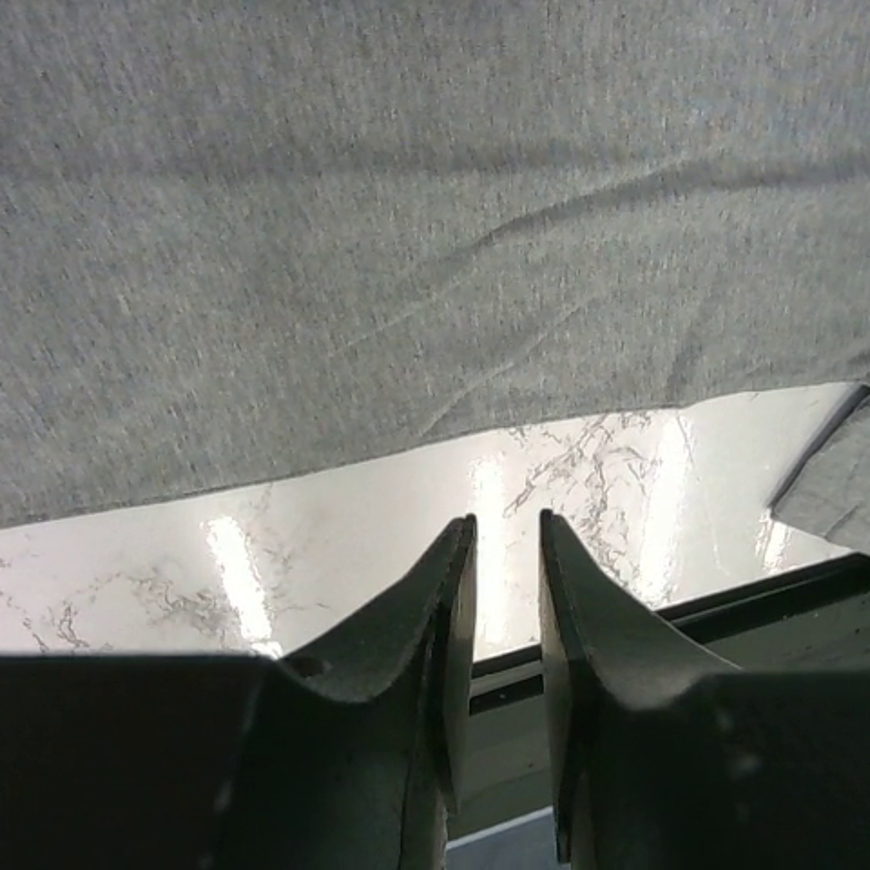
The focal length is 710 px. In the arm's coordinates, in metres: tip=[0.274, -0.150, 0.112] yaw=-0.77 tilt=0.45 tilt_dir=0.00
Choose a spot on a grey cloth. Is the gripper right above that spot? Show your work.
Grey cloth: pixel (270, 240)
Spot straight below the gripper: (401, 329)
Gap right in the image ≈ -0.036 m
Gap up in the image ≈ 0.034 m
Image right, in the arm's axes = (cos(yaw), sin(yaw)) = (cos(-0.77), sin(-0.77)) = (0.718, -0.696)
Image up, in the arm's axes = (-sin(yaw), cos(yaw)) = (0.696, 0.718)
Move = gap right * image right + gap up * image up = -0.036 * (0.718, -0.696) + 0.034 * (0.696, 0.718) = (-0.002, 0.049) m
Goal = tip + move = (0.274, -0.150) + (-0.002, 0.049) = (0.272, -0.101) m
Length of the move = sqrt((-0.002)^2 + 0.049^2) = 0.049 m
Lined up (within 0.02 m)? 0.049 >= 0.02, so no
